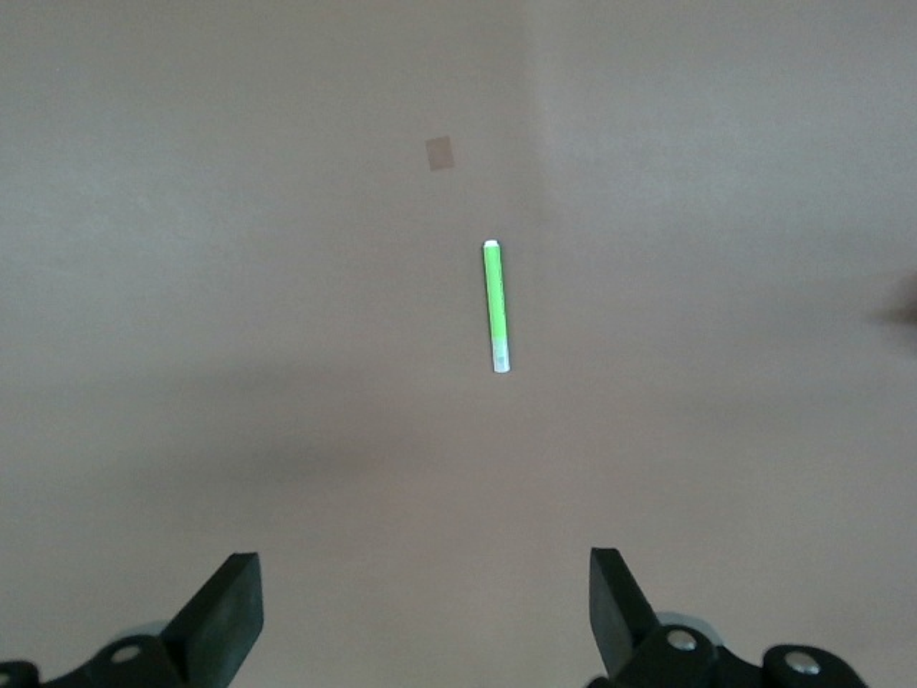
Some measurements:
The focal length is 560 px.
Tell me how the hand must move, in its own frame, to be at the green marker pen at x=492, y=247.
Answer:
right 0.038 m; up 0.129 m; forward 0.395 m
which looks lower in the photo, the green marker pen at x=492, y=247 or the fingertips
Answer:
the fingertips
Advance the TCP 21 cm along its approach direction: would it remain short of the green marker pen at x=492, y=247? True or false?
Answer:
true
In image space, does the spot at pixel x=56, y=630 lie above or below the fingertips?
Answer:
below
